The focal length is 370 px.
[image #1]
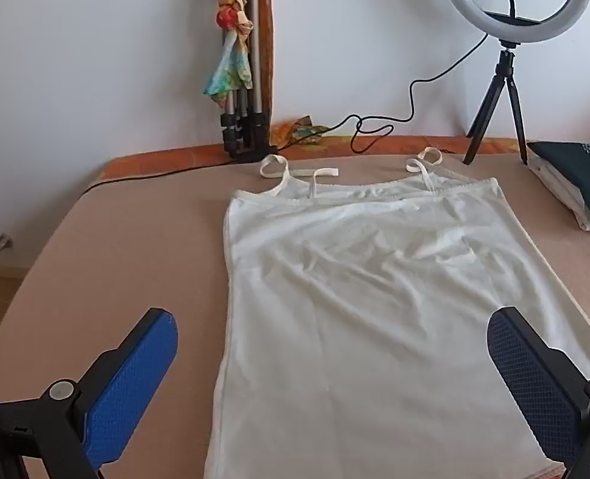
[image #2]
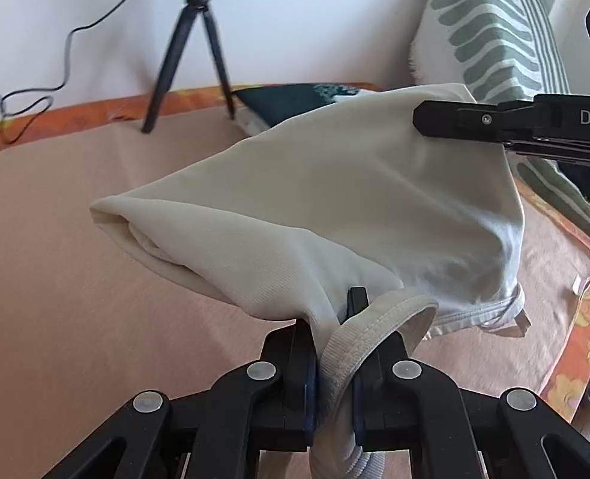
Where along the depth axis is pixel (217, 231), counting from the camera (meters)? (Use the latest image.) 0.124
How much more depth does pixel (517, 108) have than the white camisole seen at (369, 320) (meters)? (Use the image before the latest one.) 0.190
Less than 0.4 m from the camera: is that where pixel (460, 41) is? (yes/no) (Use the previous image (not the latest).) No
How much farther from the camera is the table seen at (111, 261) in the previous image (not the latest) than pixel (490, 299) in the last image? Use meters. 0.223
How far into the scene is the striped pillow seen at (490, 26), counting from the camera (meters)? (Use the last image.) 0.572
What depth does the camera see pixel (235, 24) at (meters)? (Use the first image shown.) 0.443
